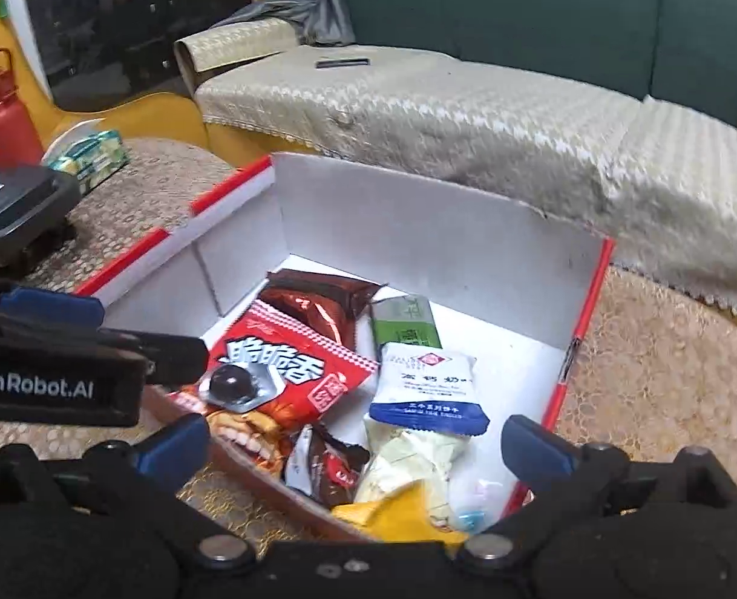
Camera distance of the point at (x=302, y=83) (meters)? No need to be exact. 1.13 m or so.
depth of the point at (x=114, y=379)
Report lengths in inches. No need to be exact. Close to 4 in.
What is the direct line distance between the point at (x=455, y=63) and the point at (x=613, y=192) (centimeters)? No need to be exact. 74 cm or so.
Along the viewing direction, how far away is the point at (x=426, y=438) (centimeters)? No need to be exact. Somewhere near 22 cm.
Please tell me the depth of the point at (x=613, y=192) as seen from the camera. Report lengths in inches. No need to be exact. It's roughly 28 in from the lens.
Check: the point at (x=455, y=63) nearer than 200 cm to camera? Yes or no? Yes
